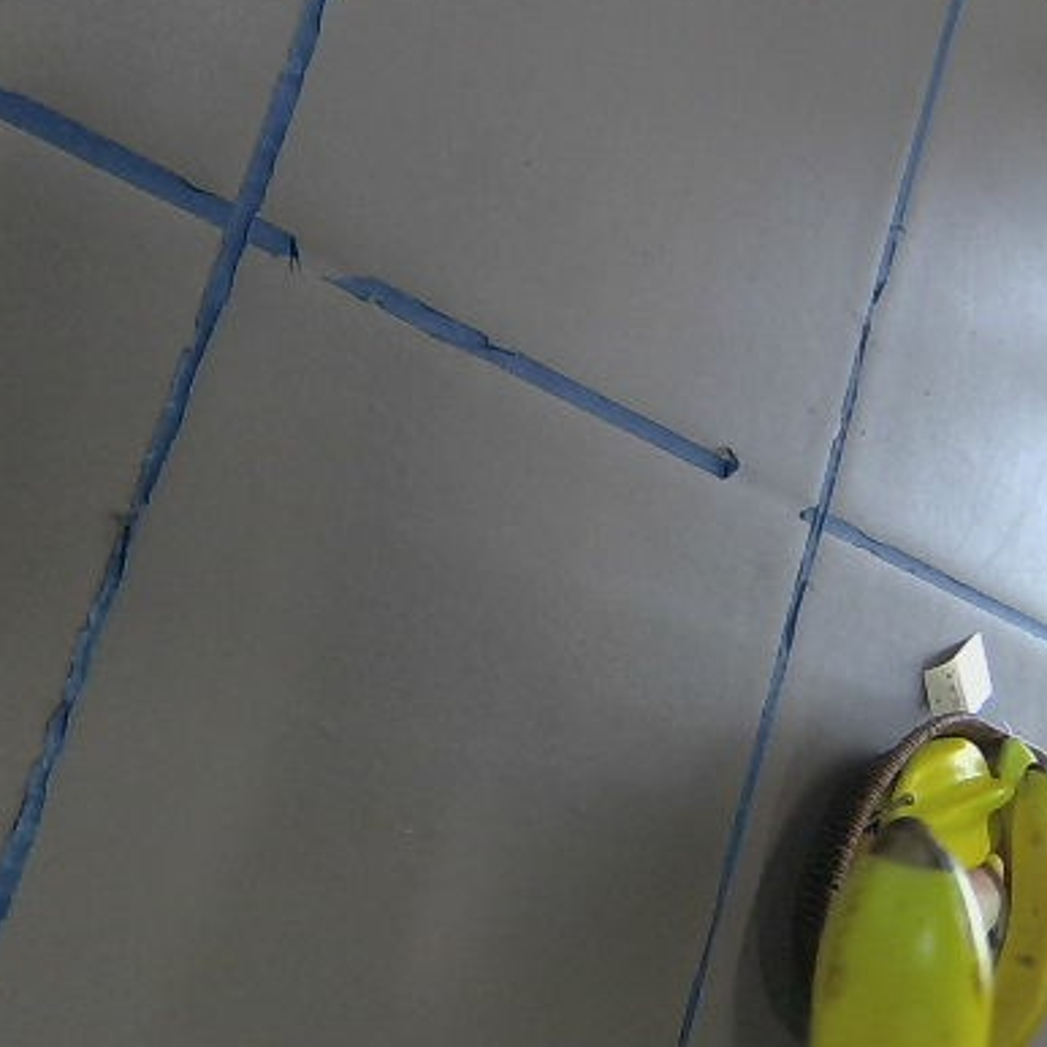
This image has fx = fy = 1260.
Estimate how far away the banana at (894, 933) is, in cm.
65.4
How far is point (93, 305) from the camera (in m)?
0.405
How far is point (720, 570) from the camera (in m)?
0.639
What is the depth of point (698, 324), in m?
0.613
